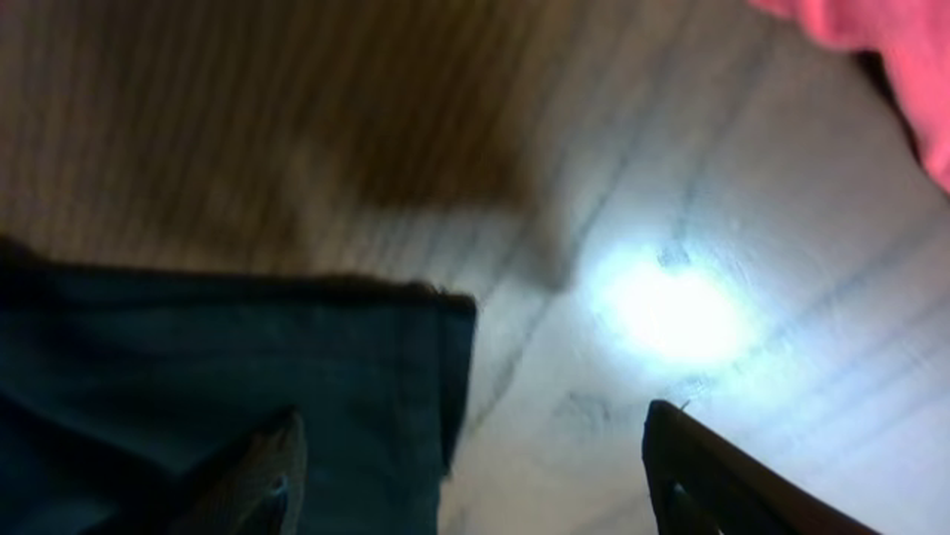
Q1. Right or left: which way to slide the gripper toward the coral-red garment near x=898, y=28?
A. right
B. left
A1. A. right

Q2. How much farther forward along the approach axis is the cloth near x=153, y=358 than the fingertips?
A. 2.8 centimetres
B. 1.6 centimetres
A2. A. 2.8 centimetres

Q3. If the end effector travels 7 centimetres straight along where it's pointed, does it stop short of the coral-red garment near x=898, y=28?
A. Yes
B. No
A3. B. No

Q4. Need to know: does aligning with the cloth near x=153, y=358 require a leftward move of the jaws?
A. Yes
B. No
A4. A. Yes

